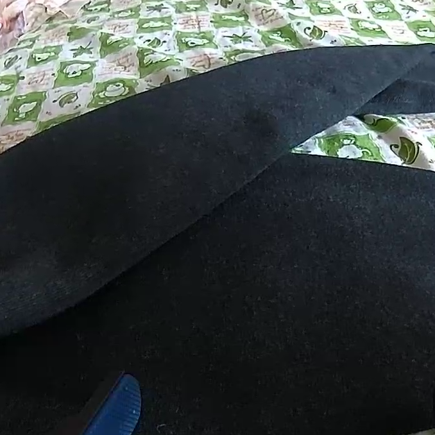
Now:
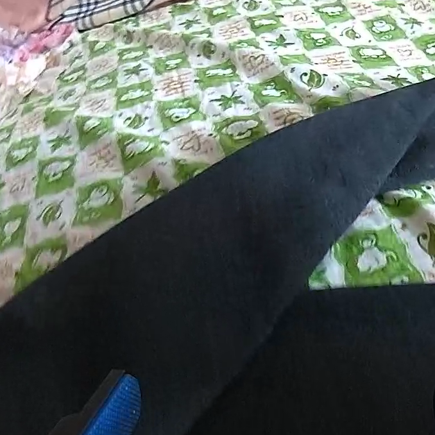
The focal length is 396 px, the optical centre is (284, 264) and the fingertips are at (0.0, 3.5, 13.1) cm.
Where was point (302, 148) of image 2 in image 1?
[300, 65]
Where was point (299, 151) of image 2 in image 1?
[297, 66]
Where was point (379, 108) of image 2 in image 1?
[370, 53]
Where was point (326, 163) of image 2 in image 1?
[320, 77]
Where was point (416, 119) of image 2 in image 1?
[401, 66]
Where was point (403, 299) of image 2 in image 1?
[376, 173]
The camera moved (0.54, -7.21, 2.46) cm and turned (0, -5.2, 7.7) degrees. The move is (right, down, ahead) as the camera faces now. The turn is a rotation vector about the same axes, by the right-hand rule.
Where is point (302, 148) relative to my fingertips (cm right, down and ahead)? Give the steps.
In image 1: (300, 65)
Lens distortion: too large to triangulate
Estimated depth ≈ 22.2 cm
Right of the camera ≈ 1.0 cm
Down from the camera ≈ -6.7 cm
From the fingertips = (right, down, depth) − fingertips = (1.0, -6.7, 22.2) − (0.0, 3.5, 13.1) = (1.0, -10.2, 9.1) cm
Would closing now pinch that exact spot? no
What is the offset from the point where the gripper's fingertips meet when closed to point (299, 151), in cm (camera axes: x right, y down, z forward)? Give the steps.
In image 1: (297, 66)
Lens distortion: too large to triangulate
Estimated depth ≈ 22.1 cm
Right of the camera ≈ 0.9 cm
Down from the camera ≈ -6.5 cm
From the fingertips = (right, down, depth) − fingertips = (0.9, -6.5, 22.1) − (0.0, 3.5, 13.1) = (0.9, -10.0, 9.0) cm
Would closing now pinch that exact spot? no
